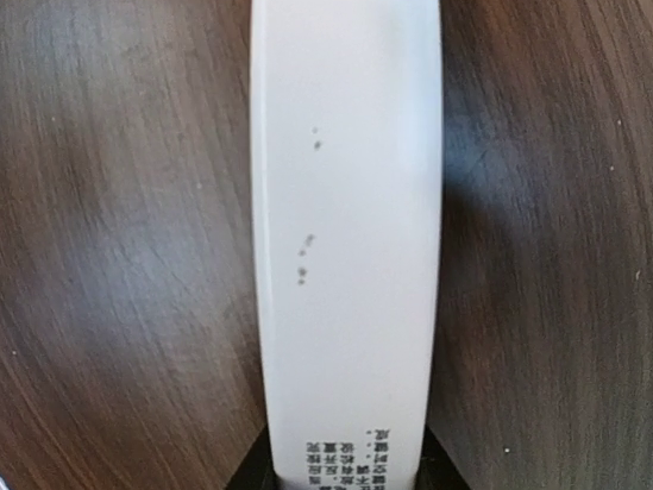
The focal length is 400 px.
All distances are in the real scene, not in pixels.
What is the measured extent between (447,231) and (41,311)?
0.108 meters

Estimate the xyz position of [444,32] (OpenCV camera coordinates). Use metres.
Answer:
(0.024, -0.044, 0.074)

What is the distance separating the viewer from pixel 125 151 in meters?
0.082

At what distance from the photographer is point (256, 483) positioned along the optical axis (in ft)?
0.221

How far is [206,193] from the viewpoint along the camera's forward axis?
0.274 ft

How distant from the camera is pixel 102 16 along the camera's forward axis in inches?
2.93

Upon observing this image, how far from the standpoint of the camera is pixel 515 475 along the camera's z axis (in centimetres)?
10.0

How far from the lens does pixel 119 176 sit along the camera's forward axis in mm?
83

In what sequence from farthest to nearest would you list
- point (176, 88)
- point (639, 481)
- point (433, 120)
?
point (639, 481), point (176, 88), point (433, 120)

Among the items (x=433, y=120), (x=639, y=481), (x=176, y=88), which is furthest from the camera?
(x=639, y=481)

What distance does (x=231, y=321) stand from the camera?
0.090m

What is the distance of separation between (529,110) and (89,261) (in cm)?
10.9

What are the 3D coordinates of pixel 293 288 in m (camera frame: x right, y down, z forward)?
(-0.005, 0.007, 0.062)

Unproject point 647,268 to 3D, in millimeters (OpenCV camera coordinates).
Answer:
(85, 7, 84)

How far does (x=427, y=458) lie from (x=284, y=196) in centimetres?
5.9

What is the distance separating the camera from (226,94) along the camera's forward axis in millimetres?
78

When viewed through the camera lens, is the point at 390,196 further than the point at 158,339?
No

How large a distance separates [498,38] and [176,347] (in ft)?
0.338

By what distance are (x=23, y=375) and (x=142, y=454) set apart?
4.6 centimetres

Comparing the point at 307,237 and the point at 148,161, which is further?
the point at 148,161

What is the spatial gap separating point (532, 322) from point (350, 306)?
2.11 inches

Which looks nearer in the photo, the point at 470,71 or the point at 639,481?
the point at 470,71

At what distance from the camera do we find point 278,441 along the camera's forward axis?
0.225 ft
